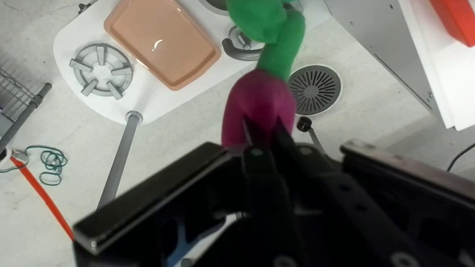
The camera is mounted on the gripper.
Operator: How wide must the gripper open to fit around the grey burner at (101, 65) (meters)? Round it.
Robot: 0.14
